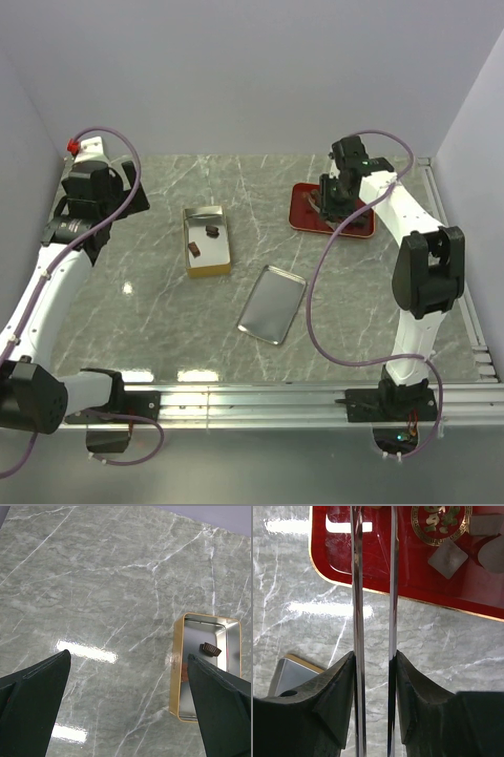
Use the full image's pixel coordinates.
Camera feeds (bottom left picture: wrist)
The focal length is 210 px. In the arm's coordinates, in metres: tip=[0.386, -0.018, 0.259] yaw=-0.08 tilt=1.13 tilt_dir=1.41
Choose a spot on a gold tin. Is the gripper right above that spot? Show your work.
Gold tin: at (174, 678)
Going straight down, the gripper lands at: (112, 673)
Error right in the picture ≈ 0.115 m
Error up in the picture ≈ -0.009 m
Picture right, in the arm's axes = (cos(yaw), sin(yaw)) = (cos(-0.08), sin(-0.08)) = (0.997, -0.080)
Picture up, in the arm's axes = (-sin(yaw), cos(yaw)) = (0.080, 0.997)
Move = error right * picture right + error up * picture up = 0.115 * (0.997, -0.080) + (-0.009) * (0.080, 0.997) = (0.114, -0.018) m
Target = tip + move = (0.386, -0.018) + (0.114, -0.018) = (0.500, -0.036) m
Length of the move = sqrt(0.114^2 + (-0.018)^2) = 0.115 m
Lined up (within 0.02 m)? 0.115 >= 0.02, so no
